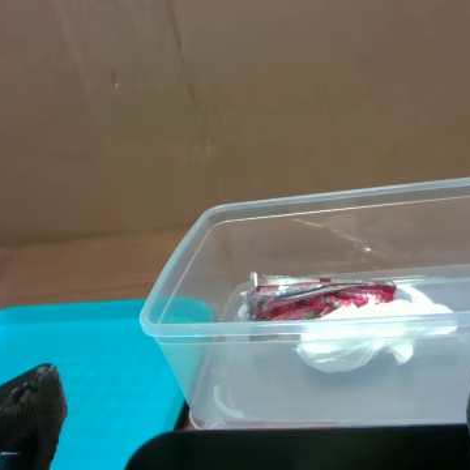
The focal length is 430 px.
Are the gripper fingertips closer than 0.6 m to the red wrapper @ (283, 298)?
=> Yes
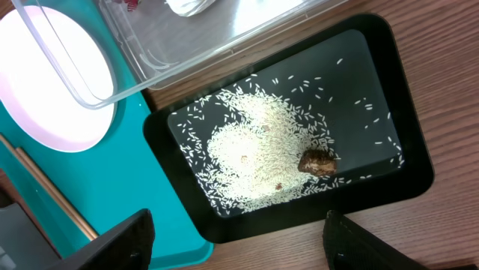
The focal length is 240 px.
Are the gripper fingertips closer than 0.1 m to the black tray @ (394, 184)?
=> No
